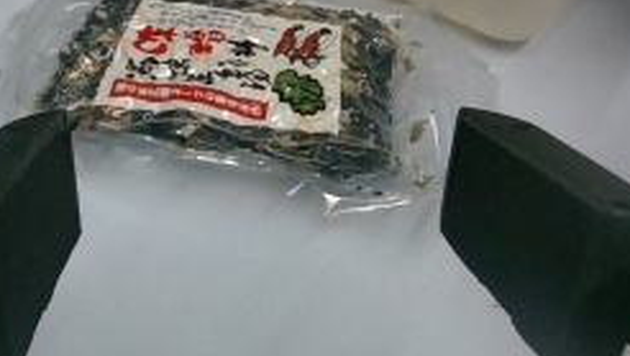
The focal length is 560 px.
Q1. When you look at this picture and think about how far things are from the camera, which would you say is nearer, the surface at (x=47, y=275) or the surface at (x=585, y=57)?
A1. the surface at (x=47, y=275)

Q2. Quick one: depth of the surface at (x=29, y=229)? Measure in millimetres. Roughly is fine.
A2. 80 millimeters

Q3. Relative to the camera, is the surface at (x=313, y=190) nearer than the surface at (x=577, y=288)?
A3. no

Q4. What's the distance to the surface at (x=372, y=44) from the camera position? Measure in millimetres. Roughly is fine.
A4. 323 millimeters

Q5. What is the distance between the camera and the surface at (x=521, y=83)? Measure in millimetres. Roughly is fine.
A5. 343 millimeters

